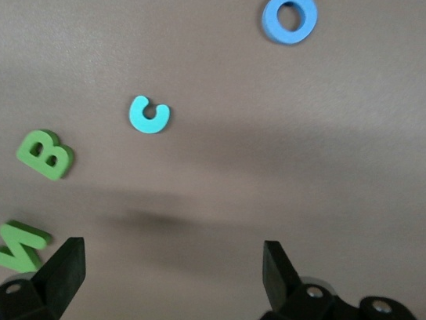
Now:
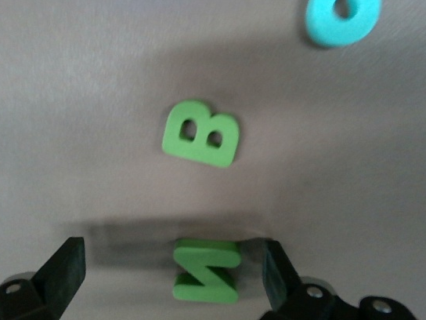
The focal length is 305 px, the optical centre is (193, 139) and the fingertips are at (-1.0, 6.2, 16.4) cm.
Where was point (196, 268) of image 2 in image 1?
[12, 242]
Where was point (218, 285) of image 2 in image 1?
[24, 259]
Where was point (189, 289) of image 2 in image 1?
[4, 257]
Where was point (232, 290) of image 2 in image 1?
[32, 265]
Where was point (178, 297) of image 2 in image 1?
out of view
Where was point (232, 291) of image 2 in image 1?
[32, 266]
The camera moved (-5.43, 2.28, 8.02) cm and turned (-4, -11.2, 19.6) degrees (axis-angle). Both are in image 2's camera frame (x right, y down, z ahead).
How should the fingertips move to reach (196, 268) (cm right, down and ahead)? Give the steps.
Match in image 1: (12, 242)
Lens distortion: small
Corrected for the turn = (12, 242) rotated by (4, 11.2, -19.6) degrees = (123, 252)
Shift in x = 123 - 196 = -73 px
Pixels from centre = 123 - 193 = -70 px
Depth = (focal length · move right - pixels from centre · move ahead) / shift = (305 · (-5.43) - (-70) · 8.02) / (-73) = (-1656.15 - (-561.4)) / (-73) = -1094.75 / (-73) = 15.0 cm
Right of the camera = (x - centre x) · depth / focal length = (196 - 193) · 15.0 / 305 = 0.1 cm
Down from the camera = (y - centre y) · depth / focal length = (268 - 139) · 15.0 / 305 = 6.3 cm
Offset = (right, down, depth) - fingertips = (0.1, 6.3, 15.0) - (-1.0, 6.2, 16.4) = (1.1, 0.1, -1.4) cm
Between the fingers? yes
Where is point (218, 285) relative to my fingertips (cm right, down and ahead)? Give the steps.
Match in image 1: (24, 259)
Lens distortion: small
Corrected for the turn = (24, 259) rotated by (4, 11.2, -19.6) degrees = (138, 263)
Shift in x = 138 - 218 = -80 px
Pixels from centre = 138 - 193 = -55 px
Depth = (focal length · move right - pixels from centre · move ahead) / shift = (305 · (-5.43) - (-55) · 8.02) / (-80) = (-1656.15 - (-441.1)) / (-80) = -1215.05 / (-80) = 15.2 cm
Right of the camera = (x - centre x) · depth / focal length = (218 - 193) · 15.2 / 305 = 1.2 cm
Down from the camera = (y - centre y) · depth / focal length = (285 - 139) · 15.2 / 305 = 7.3 cm
Offset = (right, down, depth) - fingertips = (1.2, 7.3, 15.2) - (-1.0, 6.2, 16.4) = (2.2, 1.1, -1.2) cm
Between the fingers? maybe
